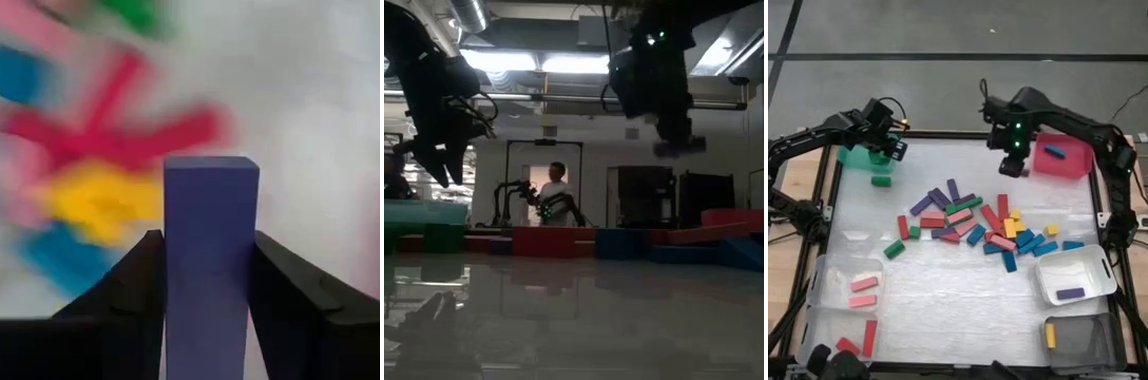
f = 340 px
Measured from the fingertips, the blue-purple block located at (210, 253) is 1.7 centimeters away.
